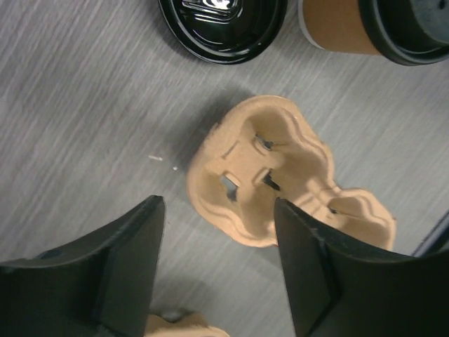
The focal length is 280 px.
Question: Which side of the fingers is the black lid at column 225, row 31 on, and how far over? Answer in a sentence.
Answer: Taken left-right from the claw, the black lid at column 225, row 31 is located 0.5 centimeters right.

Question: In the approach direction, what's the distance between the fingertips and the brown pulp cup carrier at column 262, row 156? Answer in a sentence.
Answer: The brown pulp cup carrier at column 262, row 156 lies ahead of the gripper tips, along the gripper axis, by 8.2 centimeters.

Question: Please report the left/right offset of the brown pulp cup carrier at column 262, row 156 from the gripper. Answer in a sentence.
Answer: The left/right displacement of the brown pulp cup carrier at column 262, row 156 relative to the tool tip is 3.7 centimeters right.

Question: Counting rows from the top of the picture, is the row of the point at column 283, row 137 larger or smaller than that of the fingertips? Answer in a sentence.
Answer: The row number is smaller for the point at column 283, row 137.

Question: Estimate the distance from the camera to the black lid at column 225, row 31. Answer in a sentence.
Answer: Along the camera's viewing axis, the black lid at column 225, row 31 is 19.4 centimeters out.

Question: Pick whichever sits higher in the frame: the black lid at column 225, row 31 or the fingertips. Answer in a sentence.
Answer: In the frame, the black lid at column 225, row 31 appears higher than the fingertips.

